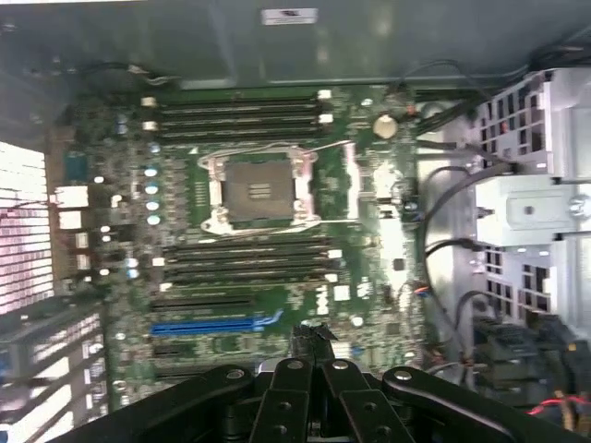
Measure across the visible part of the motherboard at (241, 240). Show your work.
Physical span: about 28.3 cm
Opposite edges: (95, 253), (417, 225)
Apparent span = sqrt((417 - 95)^2 + (253 - 225)^2) = 323 px
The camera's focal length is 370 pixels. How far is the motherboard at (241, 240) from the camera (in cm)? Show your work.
Distance from the camera = focal length * physical span / apparent span = 370 * 28.3 / 323 = 32.4 cm
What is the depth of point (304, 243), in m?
0.319
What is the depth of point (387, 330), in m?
0.328
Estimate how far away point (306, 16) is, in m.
0.213
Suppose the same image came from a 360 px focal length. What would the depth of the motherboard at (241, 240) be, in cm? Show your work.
Distance from the camera = focal length * physical span / apparent span = 360 * 28.3 / 323 = 31.5 cm
